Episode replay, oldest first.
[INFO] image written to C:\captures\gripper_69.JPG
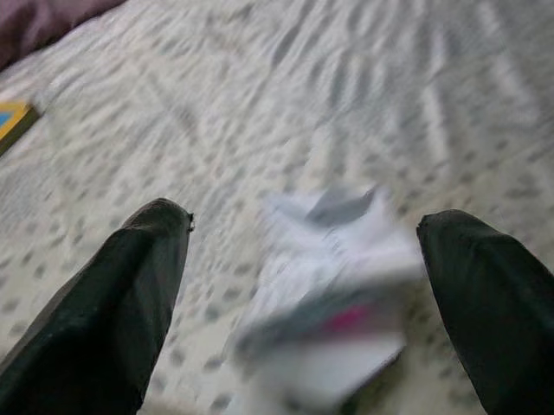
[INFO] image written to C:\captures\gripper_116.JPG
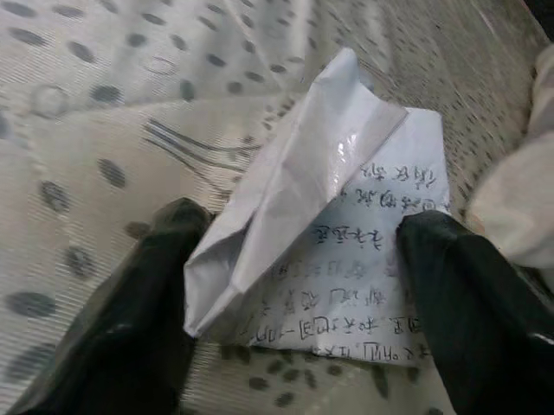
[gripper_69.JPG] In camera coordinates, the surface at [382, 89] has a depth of 29.2 centimeters.
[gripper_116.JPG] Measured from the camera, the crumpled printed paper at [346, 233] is 10.1 centimeters away.
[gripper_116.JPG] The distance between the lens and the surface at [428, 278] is 8.3 centimeters.
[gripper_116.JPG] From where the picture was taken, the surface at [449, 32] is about 36.4 centimeters away.
